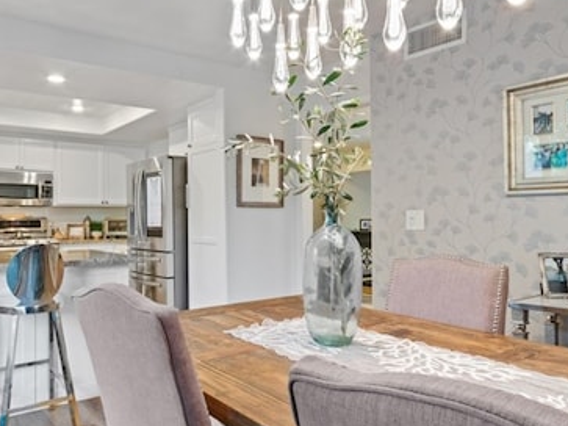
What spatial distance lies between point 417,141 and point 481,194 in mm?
529

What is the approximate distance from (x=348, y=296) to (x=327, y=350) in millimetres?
155

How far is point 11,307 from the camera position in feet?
6.81

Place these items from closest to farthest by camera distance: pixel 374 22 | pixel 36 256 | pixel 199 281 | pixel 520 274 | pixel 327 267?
pixel 327 267
pixel 36 256
pixel 520 274
pixel 374 22
pixel 199 281

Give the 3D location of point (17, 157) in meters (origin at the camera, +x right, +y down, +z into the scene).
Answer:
(-3.07, -0.64, 4.96)

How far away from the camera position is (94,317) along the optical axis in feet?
3.16

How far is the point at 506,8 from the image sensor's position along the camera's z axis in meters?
2.63

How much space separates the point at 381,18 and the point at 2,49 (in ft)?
7.64

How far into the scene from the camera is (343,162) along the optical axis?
4.30 feet

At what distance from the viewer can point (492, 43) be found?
8.87ft

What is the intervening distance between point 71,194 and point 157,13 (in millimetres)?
3401

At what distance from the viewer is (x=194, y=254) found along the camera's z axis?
395 cm

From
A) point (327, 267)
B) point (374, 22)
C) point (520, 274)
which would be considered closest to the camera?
point (327, 267)

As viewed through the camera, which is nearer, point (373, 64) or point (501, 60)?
point (501, 60)

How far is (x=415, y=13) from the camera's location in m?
2.95

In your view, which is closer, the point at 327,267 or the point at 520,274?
the point at 327,267

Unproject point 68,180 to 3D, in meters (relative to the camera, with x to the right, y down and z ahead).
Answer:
(-2.66, -0.39, 5.36)

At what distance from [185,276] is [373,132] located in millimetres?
2027

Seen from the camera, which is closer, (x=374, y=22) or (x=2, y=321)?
(x=2, y=321)

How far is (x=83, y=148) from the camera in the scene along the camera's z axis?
5.48 m

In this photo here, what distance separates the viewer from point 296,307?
1.90 m

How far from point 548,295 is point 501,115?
962 mm

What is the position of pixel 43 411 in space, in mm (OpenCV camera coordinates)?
(-1412, 1159, 2524)
